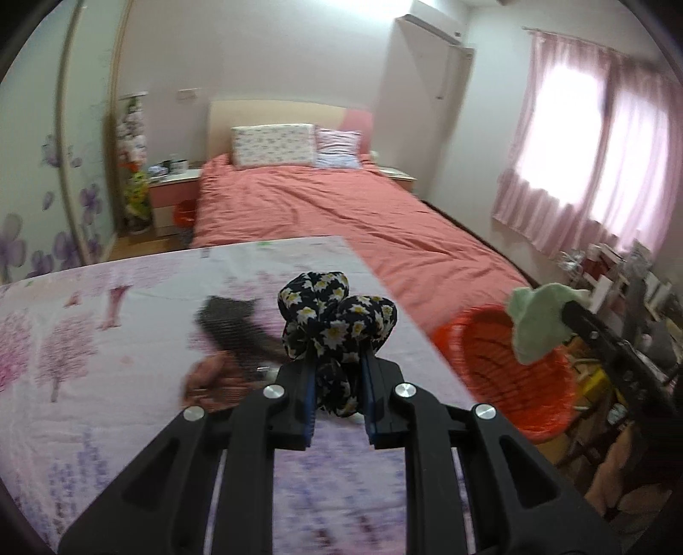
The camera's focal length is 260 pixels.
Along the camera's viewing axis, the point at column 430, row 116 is 2.4 m out.
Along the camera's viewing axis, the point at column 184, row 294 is 0.3 m out.
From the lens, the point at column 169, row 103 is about 1.4 m away.
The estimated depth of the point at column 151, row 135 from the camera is 1.5 m.
